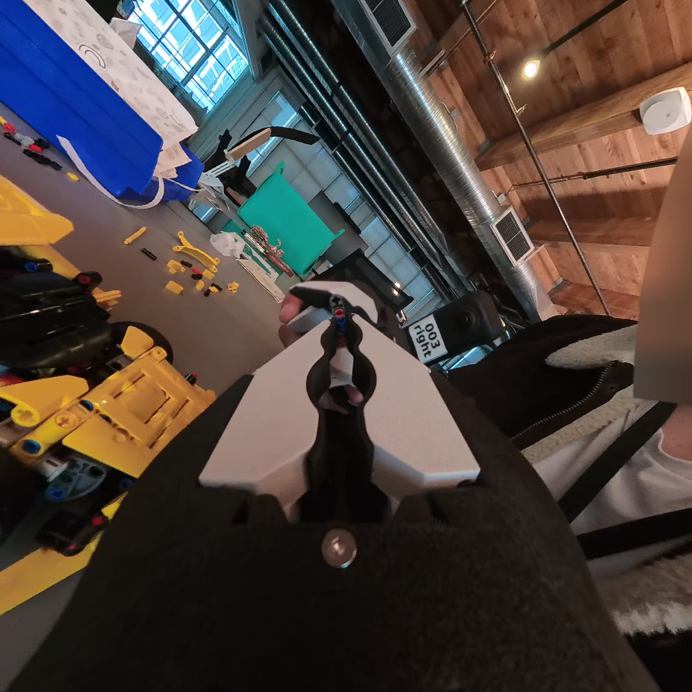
[request] Can you tell how far the point at [367, 68] is from the camera?
[reply] 4.18 m
[request] Guess how far the blue bin at [74, 111] is from the lens.
[reply] 0.34 m
[request] What's the camera's distance to the point at [690, 416]?
[reply] 0.23 m
[request] Report the depth value at the point at [153, 58].
[reply] 4.87 m
[request] Find the distance between the point at [158, 505] and the camera.
[reply] 0.06 m
[request] The point at [358, 457] to the blue bin at [74, 111], how far?
[reply] 0.52 m
